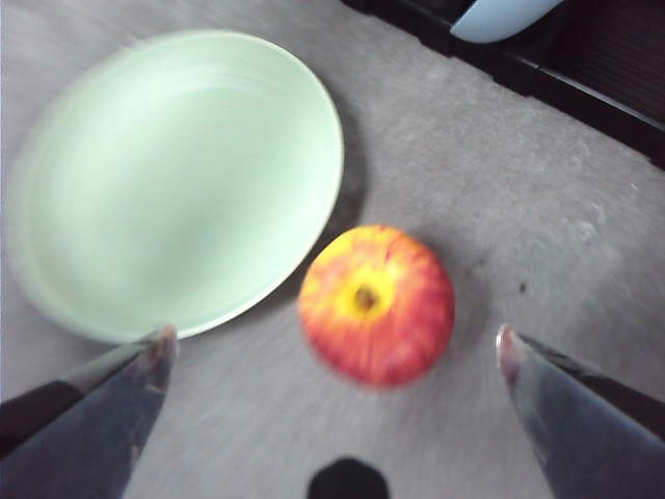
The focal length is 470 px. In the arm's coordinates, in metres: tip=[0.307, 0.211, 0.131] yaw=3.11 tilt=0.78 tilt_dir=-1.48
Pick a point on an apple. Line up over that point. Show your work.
Apple: at (375, 305)
Where the gripper would land: (356, 371)
Offset right in the image ~ 0.008 m
Offset up in the image ~ 0.026 m
Image right, in the arm's axes = (cos(yaw), sin(yaw)) = (cos(3.11), sin(3.11)) = (-1.000, 0.032)
Image up, in the arm's axes = (-sin(yaw), cos(yaw)) = (-0.032, -1.000)
Move = offset right * image right + offset up * image up = 0.008 * (-1.000, 0.032) + 0.026 * (-0.032, -1.000) = (-0.009, -0.026) m
Target = tip + move = (0.307, 0.211) + (-0.009, -0.026) = (0.298, 0.185) m
Length of the move = sqrt((-0.009)**2 + (-0.026)**2) = 0.028 m
Already lined up (within 0.02 m)? 0.028 >= 0.02, so no
